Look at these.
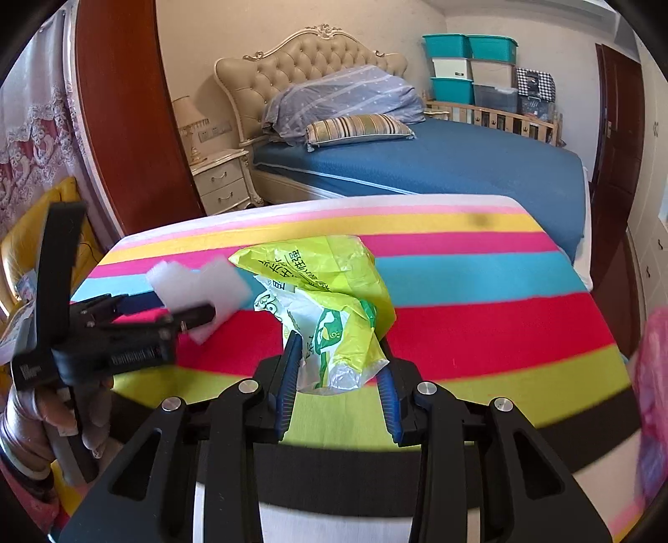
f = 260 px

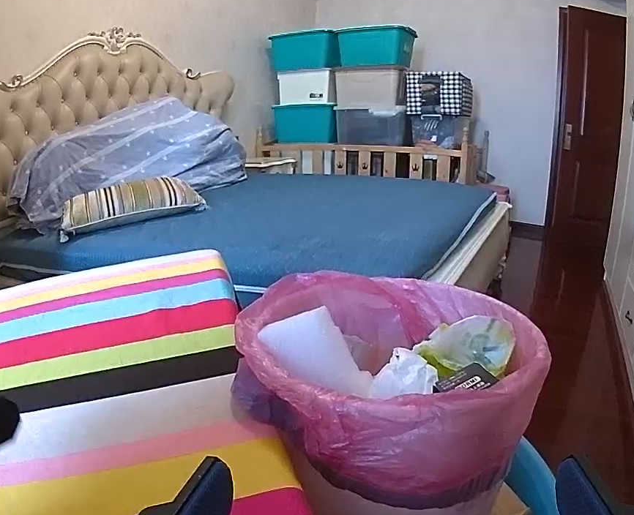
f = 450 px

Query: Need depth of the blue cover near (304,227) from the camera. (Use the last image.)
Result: That's 1.303 m.
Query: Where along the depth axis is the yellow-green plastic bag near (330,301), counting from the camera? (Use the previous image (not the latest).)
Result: Maybe 0.097 m.
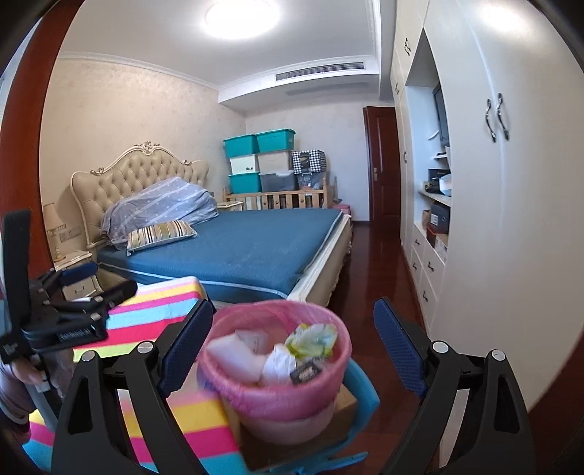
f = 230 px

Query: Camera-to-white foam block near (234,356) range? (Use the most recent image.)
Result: It's roughly 0.288 m from the lens.
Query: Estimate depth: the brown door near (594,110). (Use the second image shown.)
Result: Approximately 3.075 m.
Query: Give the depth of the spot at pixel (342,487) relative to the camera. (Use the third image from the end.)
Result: It's 0.105 m away.
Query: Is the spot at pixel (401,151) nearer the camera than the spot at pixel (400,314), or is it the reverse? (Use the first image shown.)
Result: The spot at pixel (400,314), it seems.
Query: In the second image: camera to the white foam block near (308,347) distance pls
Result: 0.313 m, roughly.
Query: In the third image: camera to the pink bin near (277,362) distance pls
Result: I'd say 0.305 m.
